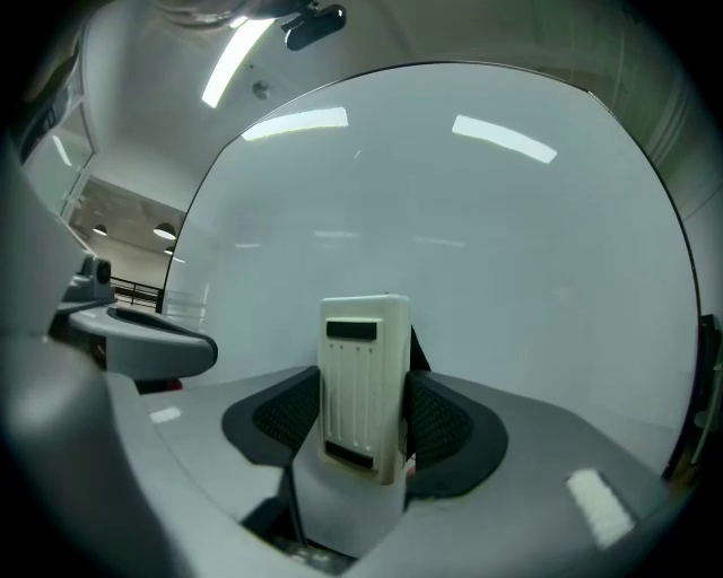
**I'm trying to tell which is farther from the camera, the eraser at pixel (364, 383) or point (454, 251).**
Point (454, 251).

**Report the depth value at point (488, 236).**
0.132 metres.

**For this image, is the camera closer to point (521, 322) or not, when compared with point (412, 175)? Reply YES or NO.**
YES.

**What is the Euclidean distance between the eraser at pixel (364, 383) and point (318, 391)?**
0.031 metres.

